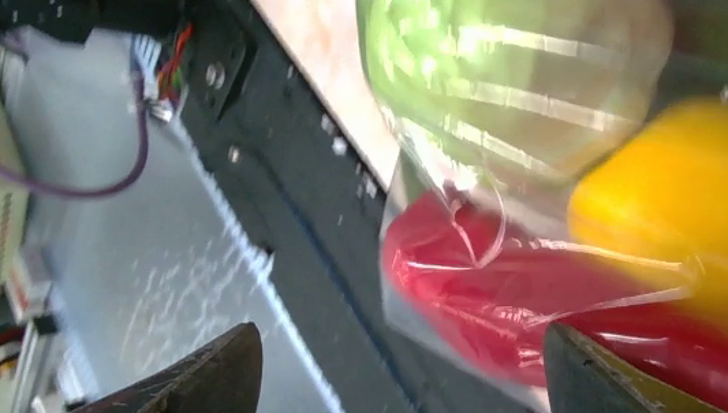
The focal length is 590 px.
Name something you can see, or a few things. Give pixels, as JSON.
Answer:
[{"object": "chili", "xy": [482, 290]}]

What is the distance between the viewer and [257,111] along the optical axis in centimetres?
40.0

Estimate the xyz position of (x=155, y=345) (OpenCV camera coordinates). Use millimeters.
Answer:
(-188, 126, 544)

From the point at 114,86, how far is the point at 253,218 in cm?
24.0

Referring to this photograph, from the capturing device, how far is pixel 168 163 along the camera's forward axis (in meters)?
0.495

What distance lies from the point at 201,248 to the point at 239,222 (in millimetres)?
62

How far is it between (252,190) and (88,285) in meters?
0.338

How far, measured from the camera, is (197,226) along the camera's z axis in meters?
0.468

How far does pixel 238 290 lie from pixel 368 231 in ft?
0.469

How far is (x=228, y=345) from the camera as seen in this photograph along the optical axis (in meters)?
0.124

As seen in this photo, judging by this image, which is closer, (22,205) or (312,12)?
(312,12)

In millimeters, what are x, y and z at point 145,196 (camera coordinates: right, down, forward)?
(-187, -8, 530)

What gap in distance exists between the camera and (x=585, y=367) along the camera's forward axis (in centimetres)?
11.1

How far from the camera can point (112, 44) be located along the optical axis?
551 millimetres

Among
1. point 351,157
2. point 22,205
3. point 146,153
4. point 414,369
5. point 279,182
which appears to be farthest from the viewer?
point 22,205

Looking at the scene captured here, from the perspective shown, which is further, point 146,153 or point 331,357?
point 146,153

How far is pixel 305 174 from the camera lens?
0.369 meters

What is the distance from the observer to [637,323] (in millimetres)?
138
